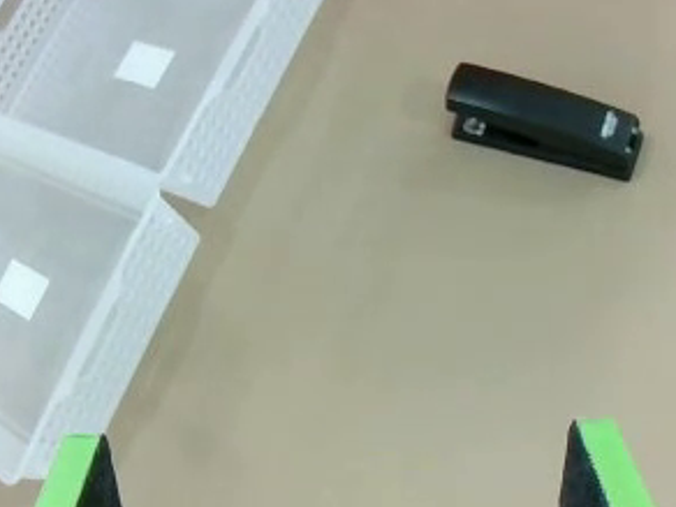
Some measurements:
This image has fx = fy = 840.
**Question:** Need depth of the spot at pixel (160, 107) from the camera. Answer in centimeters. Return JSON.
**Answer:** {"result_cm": 64.1}

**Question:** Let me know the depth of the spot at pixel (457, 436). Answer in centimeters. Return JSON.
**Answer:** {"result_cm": 47.0}

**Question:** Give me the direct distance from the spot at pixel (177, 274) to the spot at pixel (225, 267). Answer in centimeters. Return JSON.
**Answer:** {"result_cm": 3.6}

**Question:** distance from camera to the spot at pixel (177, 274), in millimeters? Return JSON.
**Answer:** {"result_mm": 575}

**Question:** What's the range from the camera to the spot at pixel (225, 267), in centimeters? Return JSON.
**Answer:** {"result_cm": 56.9}

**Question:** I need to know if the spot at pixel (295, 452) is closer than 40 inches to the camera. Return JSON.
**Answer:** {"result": true}

